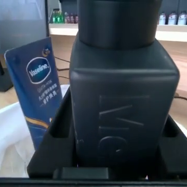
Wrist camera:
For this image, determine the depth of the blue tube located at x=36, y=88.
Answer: The blue tube located at x=36, y=88 sits about 18.7 cm away.
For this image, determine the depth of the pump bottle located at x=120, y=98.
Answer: The pump bottle located at x=120, y=98 sits about 5.7 cm away.
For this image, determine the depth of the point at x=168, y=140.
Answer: The point at x=168, y=140 sits about 7.8 cm away.
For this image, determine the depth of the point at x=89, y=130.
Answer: The point at x=89, y=130 sits about 6.6 cm away.
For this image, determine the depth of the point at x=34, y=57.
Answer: The point at x=34, y=57 sits about 18.6 cm away.
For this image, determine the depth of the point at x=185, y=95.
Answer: The point at x=185, y=95 sits about 42.2 cm away.
